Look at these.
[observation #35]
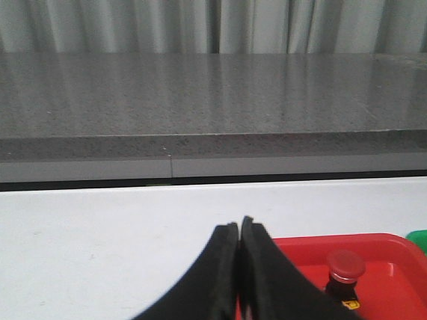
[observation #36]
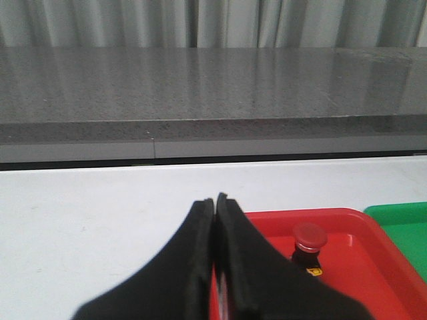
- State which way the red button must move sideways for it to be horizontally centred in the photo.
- Left.
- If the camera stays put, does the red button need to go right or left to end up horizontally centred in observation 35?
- Left.
